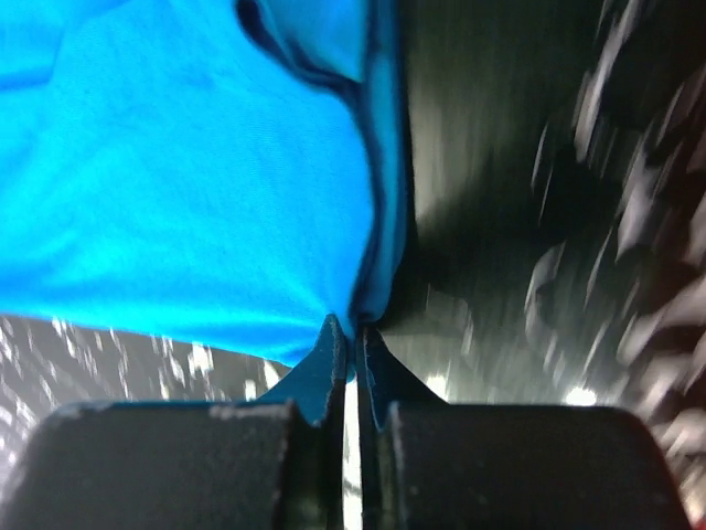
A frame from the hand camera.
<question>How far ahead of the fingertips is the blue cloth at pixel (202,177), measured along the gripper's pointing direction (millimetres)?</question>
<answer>~36 millimetres</answer>
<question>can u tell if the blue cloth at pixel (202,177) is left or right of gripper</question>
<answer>left</answer>
